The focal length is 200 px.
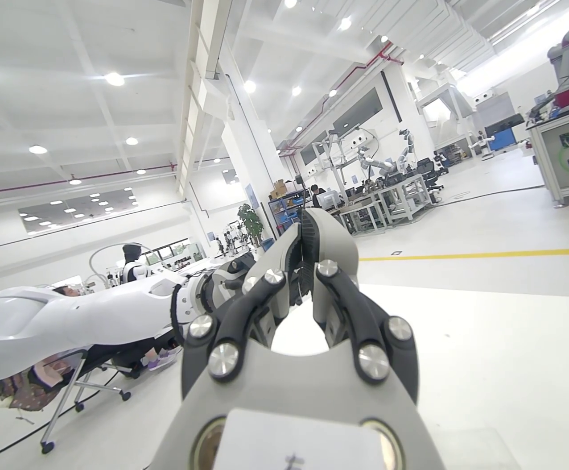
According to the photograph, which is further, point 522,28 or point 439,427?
point 522,28

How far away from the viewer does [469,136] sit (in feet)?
17.698

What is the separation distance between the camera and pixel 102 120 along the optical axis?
5.189 m

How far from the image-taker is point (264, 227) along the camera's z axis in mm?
5631

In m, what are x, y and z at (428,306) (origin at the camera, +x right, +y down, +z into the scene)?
(0.382, 0.187, 0.507)

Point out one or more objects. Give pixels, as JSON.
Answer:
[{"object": "zip tie", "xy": [304, 205]}]

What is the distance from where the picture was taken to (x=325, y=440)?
48mm

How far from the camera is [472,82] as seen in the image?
5285mm

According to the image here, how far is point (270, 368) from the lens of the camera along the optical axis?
0.063m

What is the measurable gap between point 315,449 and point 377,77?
840.0cm

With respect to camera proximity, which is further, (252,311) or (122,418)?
(122,418)

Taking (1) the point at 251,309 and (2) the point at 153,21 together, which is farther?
(2) the point at 153,21

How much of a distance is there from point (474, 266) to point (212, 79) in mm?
5803

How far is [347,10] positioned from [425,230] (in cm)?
500.7

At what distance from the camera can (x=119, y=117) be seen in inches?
210.87

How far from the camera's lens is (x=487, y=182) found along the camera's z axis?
370.5 cm

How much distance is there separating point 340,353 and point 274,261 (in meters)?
0.050

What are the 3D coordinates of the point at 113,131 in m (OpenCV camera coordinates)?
(-4.561, -2.800, 5.572)
